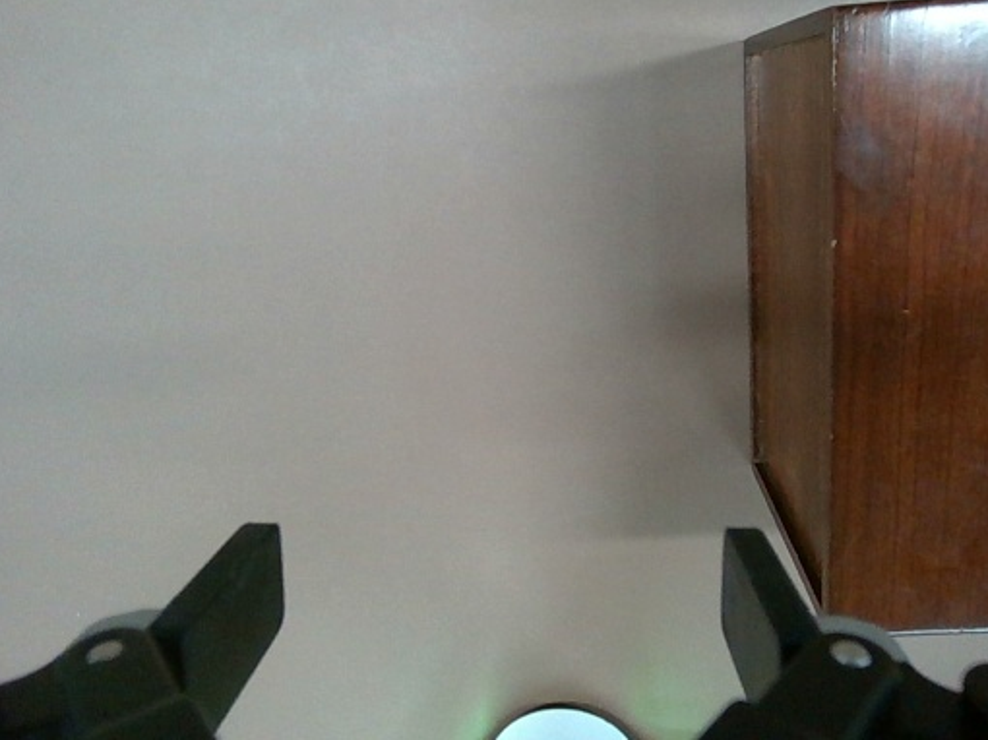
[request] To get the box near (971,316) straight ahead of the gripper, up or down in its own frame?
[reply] The gripper should go up.
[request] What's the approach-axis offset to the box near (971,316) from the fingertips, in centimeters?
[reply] 22.0 cm along the approach axis.
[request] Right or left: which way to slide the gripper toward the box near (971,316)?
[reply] Right!
